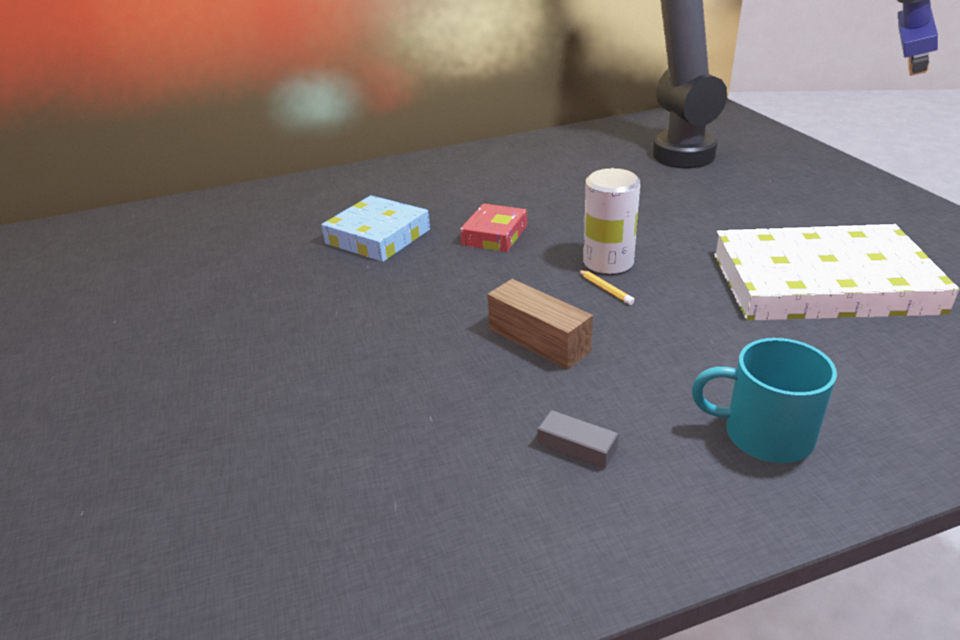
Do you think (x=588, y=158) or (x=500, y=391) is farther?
(x=588, y=158)

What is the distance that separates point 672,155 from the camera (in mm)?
1161

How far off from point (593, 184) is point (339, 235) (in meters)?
0.37

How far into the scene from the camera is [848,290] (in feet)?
2.58

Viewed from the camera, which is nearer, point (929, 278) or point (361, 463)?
point (361, 463)

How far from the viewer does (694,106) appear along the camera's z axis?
110.9 centimetres

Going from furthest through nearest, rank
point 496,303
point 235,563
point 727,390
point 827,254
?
point 827,254 > point 496,303 > point 727,390 > point 235,563

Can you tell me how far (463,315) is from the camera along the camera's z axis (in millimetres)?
849

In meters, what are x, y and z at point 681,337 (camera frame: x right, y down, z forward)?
(0.228, 0.020, 0.788)

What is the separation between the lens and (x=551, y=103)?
1.34 metres

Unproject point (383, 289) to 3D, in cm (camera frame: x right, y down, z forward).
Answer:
(-12.6, -4.0, 90.9)

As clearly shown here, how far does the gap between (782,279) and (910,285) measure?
136 millimetres

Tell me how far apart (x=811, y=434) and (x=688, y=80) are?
0.68 metres

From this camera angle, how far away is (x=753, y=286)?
80.3 centimetres

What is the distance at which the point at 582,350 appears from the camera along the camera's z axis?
2.496 feet

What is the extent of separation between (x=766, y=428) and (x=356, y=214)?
0.65 metres

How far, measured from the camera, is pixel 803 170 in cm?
113.5
